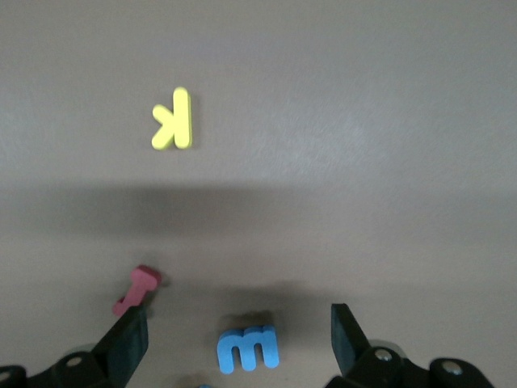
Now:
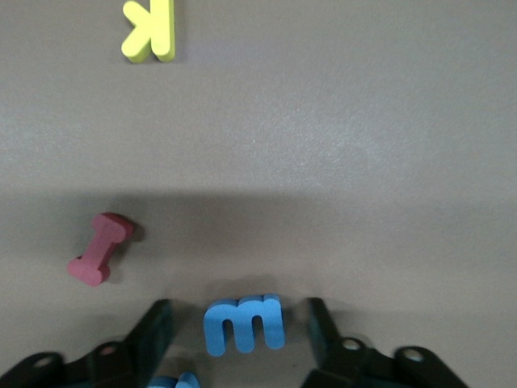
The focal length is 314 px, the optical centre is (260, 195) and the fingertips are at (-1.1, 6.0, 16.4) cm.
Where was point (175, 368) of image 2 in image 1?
[196, 382]
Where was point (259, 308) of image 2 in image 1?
[259, 337]
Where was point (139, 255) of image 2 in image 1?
[167, 296]
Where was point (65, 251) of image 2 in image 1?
[109, 296]
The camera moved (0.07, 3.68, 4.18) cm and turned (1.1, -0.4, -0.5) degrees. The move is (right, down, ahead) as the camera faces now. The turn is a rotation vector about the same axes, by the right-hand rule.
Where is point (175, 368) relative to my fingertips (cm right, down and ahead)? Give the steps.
Same point in image 1: (196, 382)
Lens distortion: small, but the shift is too small to rely on once the turn is undone
Depth ≈ 14.9 cm
Right of the camera = (x - centre x) × depth / focal length = (175 - 260) × 14.9 / 314 = -4.0 cm
Down from the camera = (y - centre y) × depth / focal length = (368 - 195) × 14.9 / 314 = 8.2 cm
Offset = (right, down, depth) - fingertips = (-4.0, 8.2, 14.9) - (-1.1, 6.0, 16.4) = (-2.9, 2.2, -1.5) cm
Between the fingers? no
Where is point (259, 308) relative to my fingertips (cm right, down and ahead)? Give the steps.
Same point in image 1: (259, 337)
Lens distortion: small
With the camera's turn undone = (259, 337) rotated by (-1.1, 0.4, 0.5) degrees = (260, 344)
Parallax in y = 344 - 308 = 36 px
Pixels from centre = 344 - 195 = 149 px
Depth = (focal length × move down - pixels from centre × move ahead) / parallax = (314 × 3.68 - 149 × 4.18) / 36 = (1155.52 - 622.82) / 36 = 532.7 / 36 = 14.8 cm
Right of the camera = (x - centre x) × depth / focal length = (259 - 260) × 14.8 / 314 = 0.0 cm
Down from the camera = (y - centre y) × depth / focal length = (308 - 195) × 14.8 / 314 = 5.3 cm
Offset = (right, down, depth) - fingertips = (0.0, 5.3, 14.8) - (-1.1, 6.0, 16.4) = (1.1, -0.7, -1.6) cm
Between the fingers? yes
